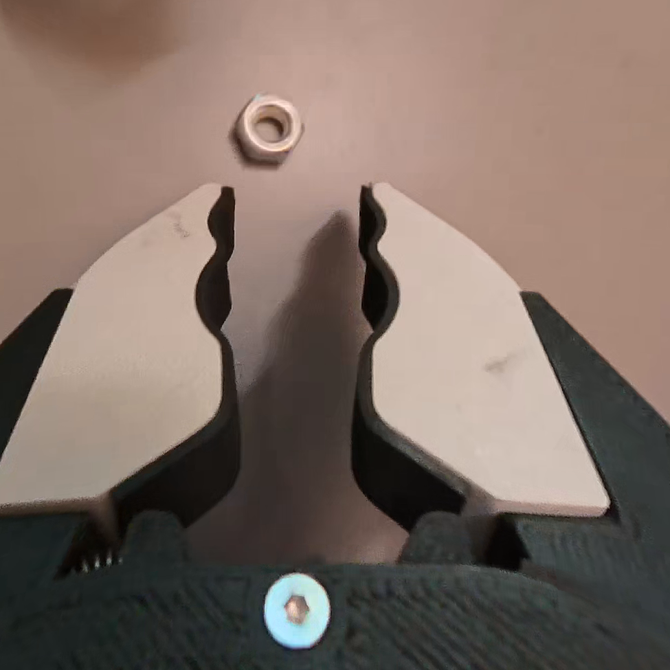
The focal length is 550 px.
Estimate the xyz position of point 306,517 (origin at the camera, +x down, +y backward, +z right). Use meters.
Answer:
(0.045, -0.162, -0.009)

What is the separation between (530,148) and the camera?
6.60 inches

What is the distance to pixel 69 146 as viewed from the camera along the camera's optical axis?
0.445 ft

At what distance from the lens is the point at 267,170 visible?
14.9 centimetres

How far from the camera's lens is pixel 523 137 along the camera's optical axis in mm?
167

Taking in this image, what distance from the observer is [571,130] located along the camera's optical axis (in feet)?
0.559

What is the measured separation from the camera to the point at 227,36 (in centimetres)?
14.2

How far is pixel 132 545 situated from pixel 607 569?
49mm

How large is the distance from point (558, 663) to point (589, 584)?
0.011m

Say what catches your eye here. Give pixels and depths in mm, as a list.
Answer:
- small silver hex nut [270, 132]: 149 mm

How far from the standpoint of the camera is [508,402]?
8.0 cm

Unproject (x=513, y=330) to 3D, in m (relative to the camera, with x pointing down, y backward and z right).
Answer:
(-0.002, -0.090, 0.027)

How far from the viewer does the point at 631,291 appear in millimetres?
180
